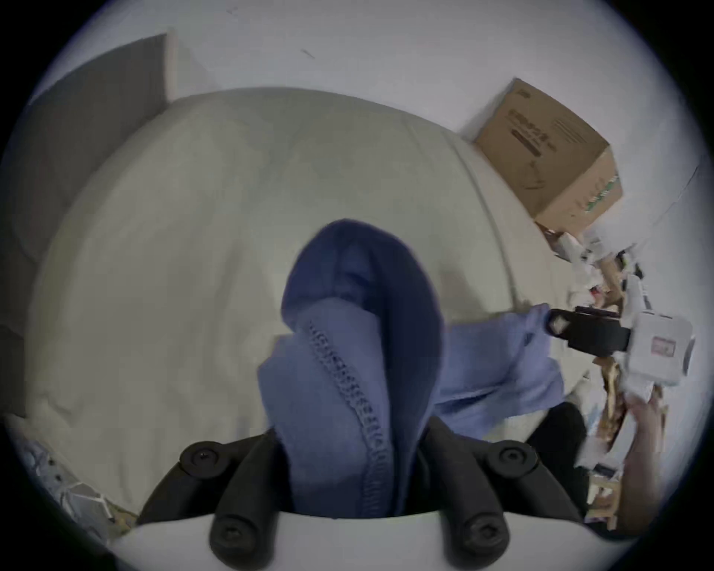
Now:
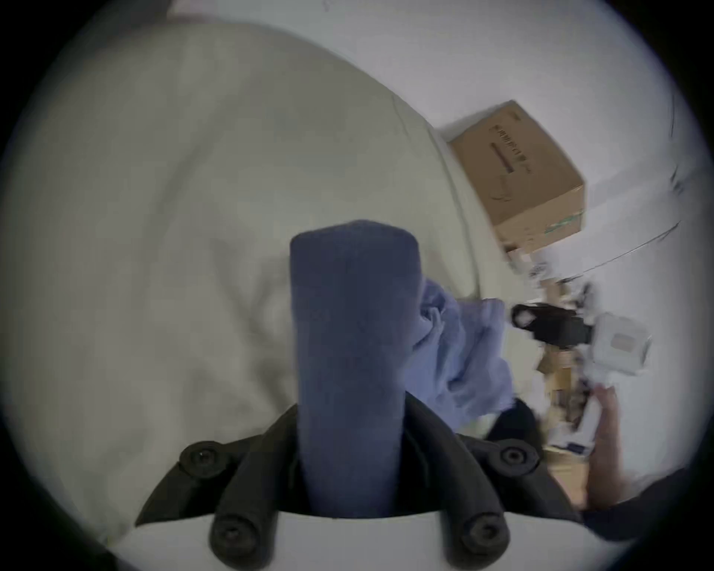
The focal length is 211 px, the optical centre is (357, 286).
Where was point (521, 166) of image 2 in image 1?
[546, 146]
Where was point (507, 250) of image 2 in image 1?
[555, 238]
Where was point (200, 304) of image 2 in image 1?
[252, 355]
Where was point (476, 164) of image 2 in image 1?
[503, 156]
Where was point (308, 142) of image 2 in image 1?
[318, 202]
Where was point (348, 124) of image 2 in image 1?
[355, 167]
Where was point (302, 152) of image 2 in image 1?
[313, 215]
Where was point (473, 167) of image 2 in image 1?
[501, 160]
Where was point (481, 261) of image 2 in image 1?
[518, 264]
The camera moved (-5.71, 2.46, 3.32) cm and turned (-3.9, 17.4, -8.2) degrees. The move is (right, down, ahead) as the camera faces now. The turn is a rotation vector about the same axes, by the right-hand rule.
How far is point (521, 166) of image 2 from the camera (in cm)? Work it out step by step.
Match in image 1: (546, 146)
Lens distortion: too large to triangulate
Depth ≈ 64.0 cm
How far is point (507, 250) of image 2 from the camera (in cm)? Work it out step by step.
Match in image 1: (555, 238)
Lens distortion: too large to triangulate
Depth ≈ 94.4 cm
